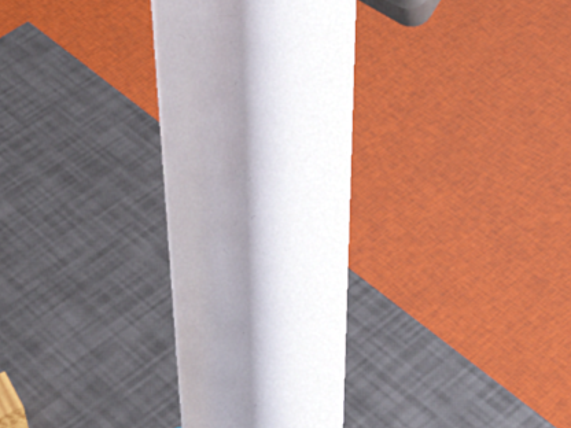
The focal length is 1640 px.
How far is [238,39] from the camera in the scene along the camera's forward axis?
2.068ft

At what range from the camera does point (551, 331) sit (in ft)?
7.336

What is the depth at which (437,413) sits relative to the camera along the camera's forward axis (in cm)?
111.8

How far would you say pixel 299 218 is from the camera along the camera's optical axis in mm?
702

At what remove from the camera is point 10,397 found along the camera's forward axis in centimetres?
109.1

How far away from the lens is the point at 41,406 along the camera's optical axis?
1126 millimetres

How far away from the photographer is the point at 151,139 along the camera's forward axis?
4.259ft

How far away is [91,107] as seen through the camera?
4.343 feet

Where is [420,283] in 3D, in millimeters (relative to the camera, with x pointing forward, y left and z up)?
(2296, -188, -96)

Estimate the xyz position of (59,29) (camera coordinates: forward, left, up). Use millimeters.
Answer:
(2669, 368, 301)

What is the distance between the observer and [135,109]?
132.2 cm
